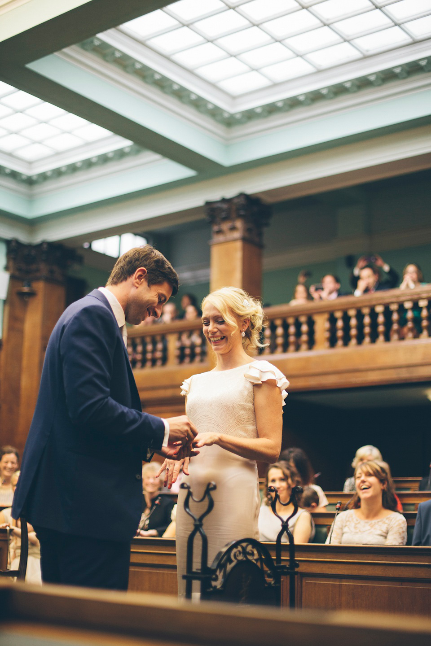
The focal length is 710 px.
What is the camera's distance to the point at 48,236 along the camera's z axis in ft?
39.3

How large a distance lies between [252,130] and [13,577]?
23.3 ft

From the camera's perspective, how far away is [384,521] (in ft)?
15.8

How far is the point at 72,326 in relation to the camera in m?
2.12

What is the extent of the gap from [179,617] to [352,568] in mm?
2805

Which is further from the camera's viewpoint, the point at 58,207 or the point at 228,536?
the point at 58,207

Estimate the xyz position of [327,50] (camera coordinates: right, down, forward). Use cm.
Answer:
(128, -312, 816)

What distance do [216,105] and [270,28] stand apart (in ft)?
4.87

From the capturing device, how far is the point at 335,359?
8.92 meters

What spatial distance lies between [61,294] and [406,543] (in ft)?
27.9

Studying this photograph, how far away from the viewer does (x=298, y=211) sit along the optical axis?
13406mm

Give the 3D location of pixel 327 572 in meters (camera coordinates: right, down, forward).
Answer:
(0.55, 1.21, 3.47)

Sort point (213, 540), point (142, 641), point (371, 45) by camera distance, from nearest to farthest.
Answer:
point (142, 641)
point (213, 540)
point (371, 45)

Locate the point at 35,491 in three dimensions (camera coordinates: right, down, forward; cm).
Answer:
(-53, 50, 209)

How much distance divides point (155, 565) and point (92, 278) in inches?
442

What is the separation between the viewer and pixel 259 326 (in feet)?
9.12

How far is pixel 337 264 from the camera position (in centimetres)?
1245

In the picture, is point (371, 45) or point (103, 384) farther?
point (371, 45)

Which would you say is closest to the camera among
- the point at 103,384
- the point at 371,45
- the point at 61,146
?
the point at 103,384

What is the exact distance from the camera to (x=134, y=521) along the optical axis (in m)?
2.12

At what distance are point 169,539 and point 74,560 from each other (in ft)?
6.47

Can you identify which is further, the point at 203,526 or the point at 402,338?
the point at 402,338

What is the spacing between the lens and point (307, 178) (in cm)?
943
